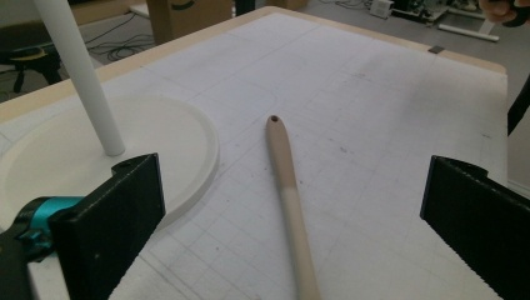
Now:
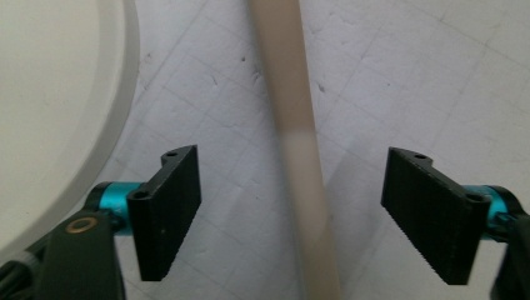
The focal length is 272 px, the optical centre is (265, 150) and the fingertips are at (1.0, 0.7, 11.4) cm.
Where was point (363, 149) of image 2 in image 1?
[321, 206]
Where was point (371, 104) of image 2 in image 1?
[324, 189]
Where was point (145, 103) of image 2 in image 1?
[219, 181]
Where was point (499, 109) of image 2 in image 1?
[384, 195]
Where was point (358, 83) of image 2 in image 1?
[317, 181]
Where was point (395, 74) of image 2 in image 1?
[334, 179]
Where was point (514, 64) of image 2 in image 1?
[387, 179]
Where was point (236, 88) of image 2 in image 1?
[262, 179]
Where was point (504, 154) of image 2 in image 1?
[390, 213]
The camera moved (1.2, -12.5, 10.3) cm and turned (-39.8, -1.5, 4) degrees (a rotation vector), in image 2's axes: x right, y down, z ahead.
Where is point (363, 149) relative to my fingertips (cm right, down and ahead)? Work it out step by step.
Same point in image 1: (321, 206)
Lens distortion: small
With the camera's turn undone = (321, 206) rotated by (39.8, 1.5, -4) degrees = (333, -1)
Shift in y = -1 - 149 = -150 px
Pixels from centre = -1 - 150 = -151 px
Depth = (focal length · move down - pixels from centre · move ahead) / shift = (272 · (-12.5) - (-151) · 10.3) / (-150) = (-3400 - (-1555.3)) / (-150) = -1844.7 / (-150) = 12.3 cm
Right of the camera = (x - centre x) · depth / focal length = (363 - 265) · 12.3 / 272 = 4.4 cm
Down from the camera = (y - centre y) · depth / focal length = (149 - 150) · 12.3 / 272 = 0.0 cm
Offset = (right, down, depth) - fingertips = (4.4, 0.0, 12.3) - (1.0, 0.7, 11.4) = (3.4, -0.7, 0.9) cm
Between the fingers? maybe
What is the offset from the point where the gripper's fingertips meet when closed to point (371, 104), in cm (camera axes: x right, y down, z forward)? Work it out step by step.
Same point in image 1: (324, 189)
Lens distortion: small
With the camera's turn undone = (324, 189) rotated by (39.8, 1.5, -4) degrees = (338, -24)
Shift in y = -24 - 104 = -128 px
Pixels from centre = -24 - 150 = -174 px
Depth = (focal length · move down - pixels from centre · move ahead) / shift = (272 · (-12.5) - (-174) · 10.3) / (-128) = (-3400 - (-1792.2)) / (-128) = -1607.8 / (-128) = 12.6 cm
Right of the camera = (x - centre x) · depth / focal length = (371 - 265) · 12.6 / 272 = 4.9 cm
Down from the camera = (y - centre y) · depth / focal length = (104 - 150) · 12.6 / 272 = -2.1 cm
Offset = (right, down, depth) - fingertips = (4.9, -2.1, 12.6) - (1.0, 0.7, 11.4) = (3.9, -2.8, 1.2) cm
Between the fingers? no
